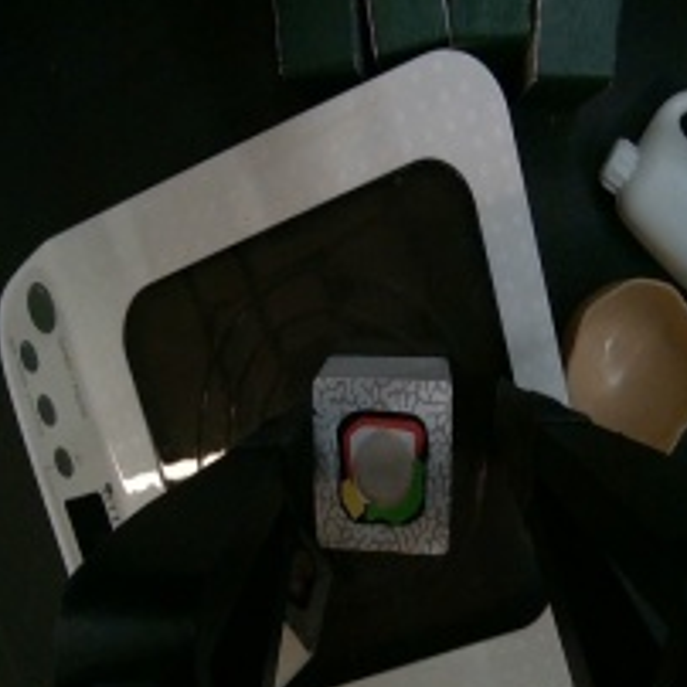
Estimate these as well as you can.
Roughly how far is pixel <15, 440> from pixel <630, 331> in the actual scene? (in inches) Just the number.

9.8

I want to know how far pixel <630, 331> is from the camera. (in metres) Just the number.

0.177

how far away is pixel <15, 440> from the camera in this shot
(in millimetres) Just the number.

235

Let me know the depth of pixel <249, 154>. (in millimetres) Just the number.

176

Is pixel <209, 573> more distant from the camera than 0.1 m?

No.

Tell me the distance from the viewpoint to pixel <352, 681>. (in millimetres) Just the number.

193

